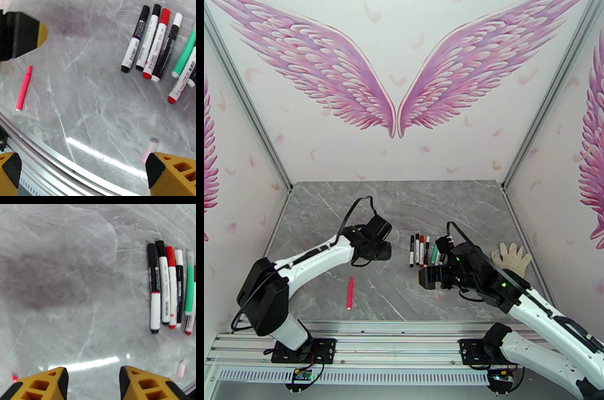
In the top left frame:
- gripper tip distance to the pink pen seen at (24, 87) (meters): 0.323
